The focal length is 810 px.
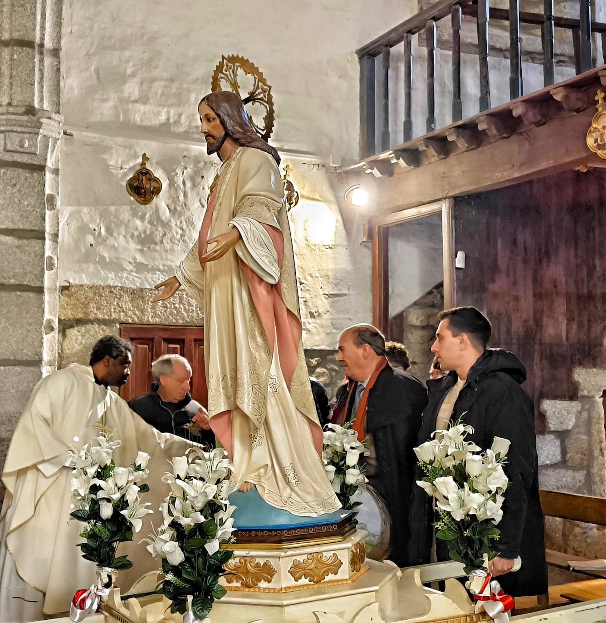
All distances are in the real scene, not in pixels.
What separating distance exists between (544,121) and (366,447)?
296cm

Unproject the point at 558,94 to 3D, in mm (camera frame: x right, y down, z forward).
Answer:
(1704, -1450, 5402)

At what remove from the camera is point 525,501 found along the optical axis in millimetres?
3203

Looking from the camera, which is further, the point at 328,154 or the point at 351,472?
the point at 328,154

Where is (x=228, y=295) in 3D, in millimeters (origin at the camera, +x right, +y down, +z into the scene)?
(-285, -62, 3100)

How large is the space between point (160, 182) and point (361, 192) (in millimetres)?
1858

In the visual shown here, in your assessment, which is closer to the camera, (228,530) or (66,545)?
(228,530)

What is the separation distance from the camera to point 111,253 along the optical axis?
261 inches

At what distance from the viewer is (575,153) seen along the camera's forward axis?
5.57 m

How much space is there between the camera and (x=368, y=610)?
2.58m

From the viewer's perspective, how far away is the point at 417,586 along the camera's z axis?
3137mm

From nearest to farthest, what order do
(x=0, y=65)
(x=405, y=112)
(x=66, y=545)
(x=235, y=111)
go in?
(x=235, y=111), (x=66, y=545), (x=0, y=65), (x=405, y=112)

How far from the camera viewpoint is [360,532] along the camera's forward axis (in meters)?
3.09

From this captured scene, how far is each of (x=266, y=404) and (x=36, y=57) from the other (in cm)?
383

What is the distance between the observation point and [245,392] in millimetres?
2953

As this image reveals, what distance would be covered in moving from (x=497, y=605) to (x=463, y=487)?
39cm

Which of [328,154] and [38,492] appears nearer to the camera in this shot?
[38,492]

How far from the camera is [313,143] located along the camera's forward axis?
7.65 meters

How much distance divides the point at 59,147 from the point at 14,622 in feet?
12.0

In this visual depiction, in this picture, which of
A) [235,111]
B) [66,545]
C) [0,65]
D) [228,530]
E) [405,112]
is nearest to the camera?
[228,530]

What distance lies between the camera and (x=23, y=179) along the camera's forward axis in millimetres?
5559

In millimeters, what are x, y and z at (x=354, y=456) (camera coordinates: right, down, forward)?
(219, 610, 3414)

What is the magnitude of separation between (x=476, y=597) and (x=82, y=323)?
14.8 ft
